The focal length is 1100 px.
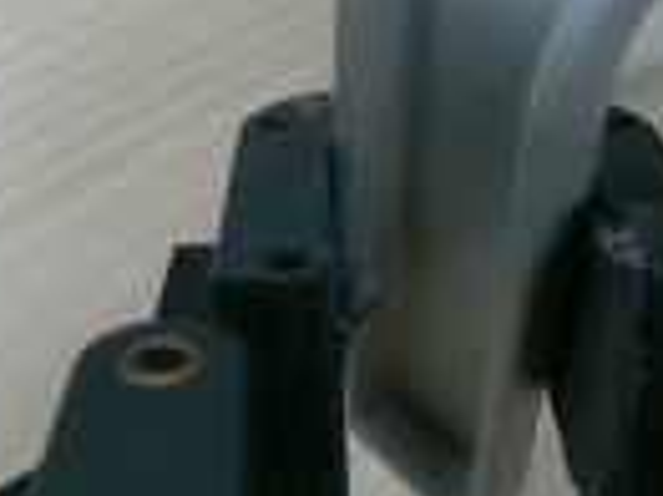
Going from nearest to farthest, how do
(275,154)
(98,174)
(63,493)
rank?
(63,493), (275,154), (98,174)

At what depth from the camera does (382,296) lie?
0.09 meters

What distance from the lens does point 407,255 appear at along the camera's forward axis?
0.292ft

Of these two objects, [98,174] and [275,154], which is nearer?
[275,154]

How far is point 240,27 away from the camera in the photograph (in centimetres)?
20.0

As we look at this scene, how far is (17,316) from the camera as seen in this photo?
0.16 metres

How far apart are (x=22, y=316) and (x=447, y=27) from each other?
4.06 inches

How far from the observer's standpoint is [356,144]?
0.08 metres

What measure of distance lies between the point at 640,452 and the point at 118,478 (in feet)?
0.12

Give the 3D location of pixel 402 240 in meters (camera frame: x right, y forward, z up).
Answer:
(0.006, 0.088, 0.001)

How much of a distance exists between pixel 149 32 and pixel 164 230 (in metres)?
0.05

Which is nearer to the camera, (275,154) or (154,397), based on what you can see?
(154,397)

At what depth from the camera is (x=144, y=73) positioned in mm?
194

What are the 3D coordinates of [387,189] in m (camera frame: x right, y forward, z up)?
(0.004, 0.085, 0.005)

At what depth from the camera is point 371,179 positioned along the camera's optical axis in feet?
0.28

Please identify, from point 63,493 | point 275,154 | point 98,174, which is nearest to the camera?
point 63,493

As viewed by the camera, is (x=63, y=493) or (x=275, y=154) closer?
(x=63, y=493)

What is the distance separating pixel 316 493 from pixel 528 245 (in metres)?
0.02

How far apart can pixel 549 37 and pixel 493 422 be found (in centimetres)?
3.3

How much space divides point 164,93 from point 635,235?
0.13 m

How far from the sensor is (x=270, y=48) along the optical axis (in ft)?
0.65

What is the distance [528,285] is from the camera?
0.08 meters

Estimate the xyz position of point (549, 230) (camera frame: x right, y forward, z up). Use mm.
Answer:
(16, 80, 1)
